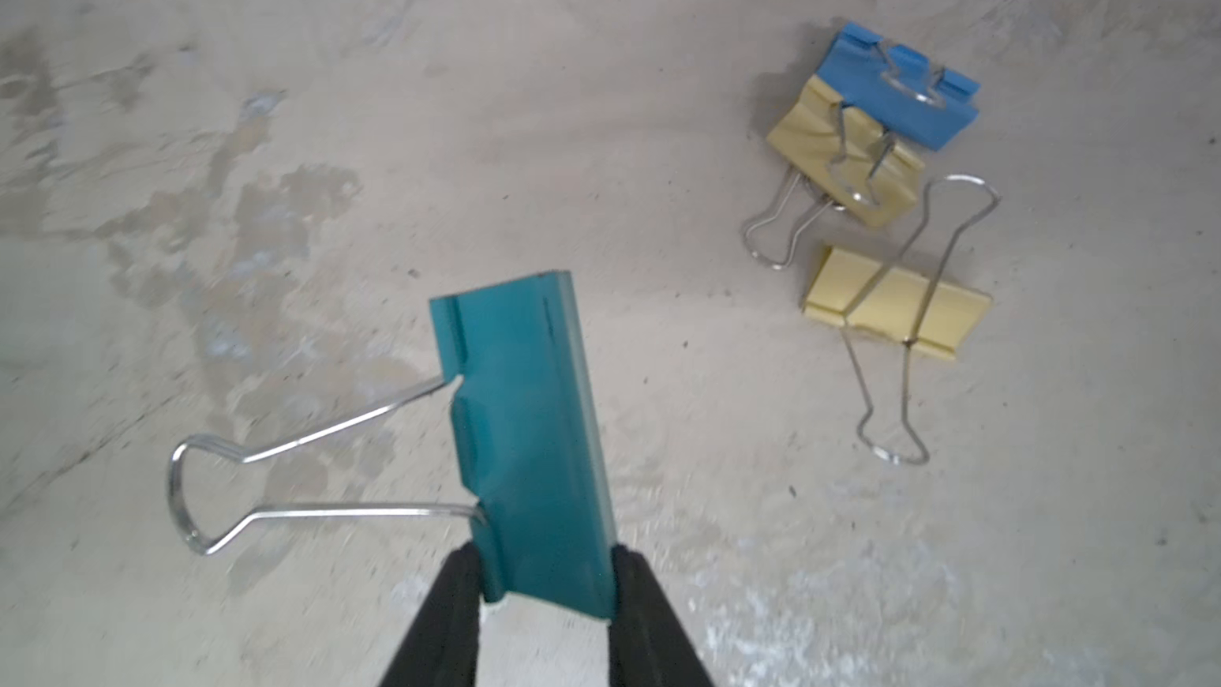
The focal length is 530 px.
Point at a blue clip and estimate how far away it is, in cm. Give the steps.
Location: (915, 98)
Opposite edges: (829, 53), (968, 123)
Apparent size = sqrt((968 - 829)**2 + (123 - 53)**2) = 156 px
True size ~ 5.1 cm
Distance = focal length * true size / apparent size = 530 * 5.1 / 156 = 17.3 cm
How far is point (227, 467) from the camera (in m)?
0.231
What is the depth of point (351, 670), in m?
0.212
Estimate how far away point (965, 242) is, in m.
0.194
